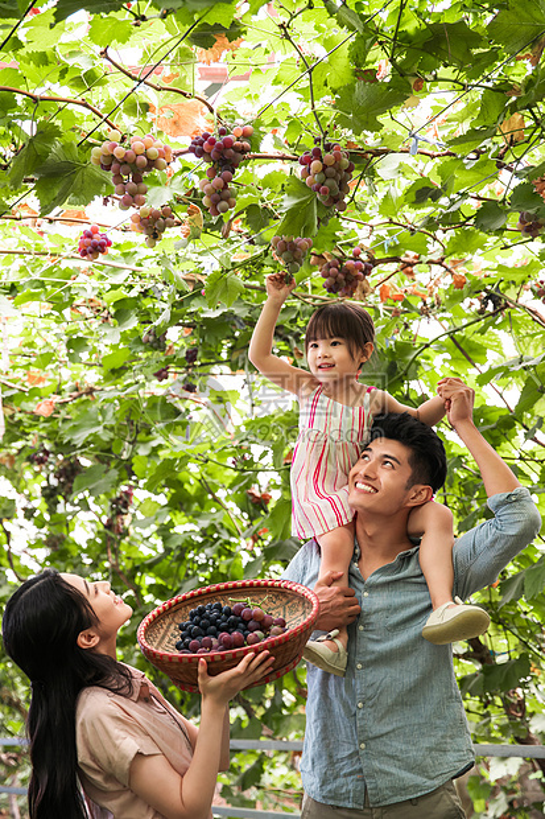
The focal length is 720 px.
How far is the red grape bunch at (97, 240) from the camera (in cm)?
217.6
